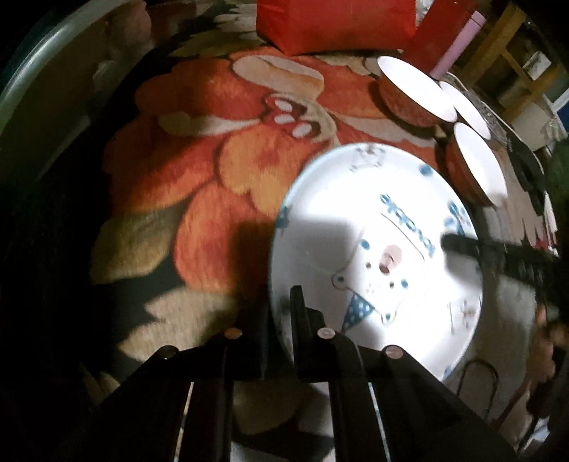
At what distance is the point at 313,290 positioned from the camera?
0.439 ft

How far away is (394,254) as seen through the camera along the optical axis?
15.5 cm

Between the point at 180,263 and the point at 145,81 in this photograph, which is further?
the point at 145,81

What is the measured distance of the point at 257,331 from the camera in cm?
8.0

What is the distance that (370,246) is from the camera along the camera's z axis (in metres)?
0.15

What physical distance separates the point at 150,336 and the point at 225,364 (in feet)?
0.33

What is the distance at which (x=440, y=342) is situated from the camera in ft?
0.43

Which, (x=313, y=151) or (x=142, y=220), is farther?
(x=313, y=151)

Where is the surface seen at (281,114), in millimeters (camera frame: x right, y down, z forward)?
(-3, -116, 185)

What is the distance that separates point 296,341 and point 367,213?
11.5cm

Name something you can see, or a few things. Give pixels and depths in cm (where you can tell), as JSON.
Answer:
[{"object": "red bag", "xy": [334, 21]}, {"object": "floral tablecloth", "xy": [213, 170], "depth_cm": 16.0}, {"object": "white plate", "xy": [377, 256], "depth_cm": 15.3}, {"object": "red-and-pink box", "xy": [448, 39]}]

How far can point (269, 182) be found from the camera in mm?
165

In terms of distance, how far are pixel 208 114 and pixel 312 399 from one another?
0.835 feet

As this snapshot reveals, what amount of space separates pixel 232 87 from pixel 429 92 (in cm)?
24.9

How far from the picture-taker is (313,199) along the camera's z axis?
0.14 metres

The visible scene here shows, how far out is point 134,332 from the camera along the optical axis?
120 mm

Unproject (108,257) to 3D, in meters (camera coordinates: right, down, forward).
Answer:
(-0.136, 0.016, 0.129)

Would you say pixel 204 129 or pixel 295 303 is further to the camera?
pixel 204 129
